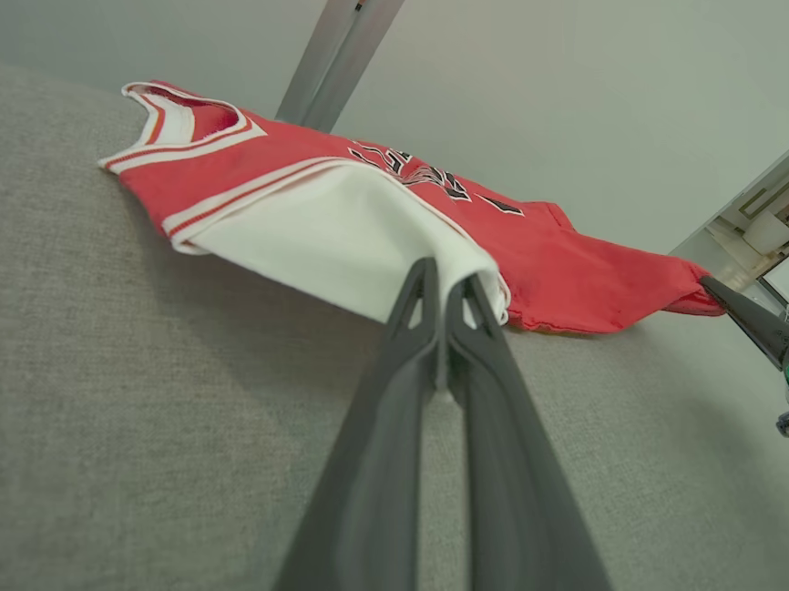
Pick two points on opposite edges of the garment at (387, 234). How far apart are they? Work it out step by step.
Actual size ≈ 33.4 cm
Edges: (132, 147), (636, 320)
Size in the image = √((636 − 132)² + (320 − 147)²) = 533 px
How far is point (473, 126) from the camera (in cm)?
66.3
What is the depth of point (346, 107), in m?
0.583
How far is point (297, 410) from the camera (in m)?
0.153
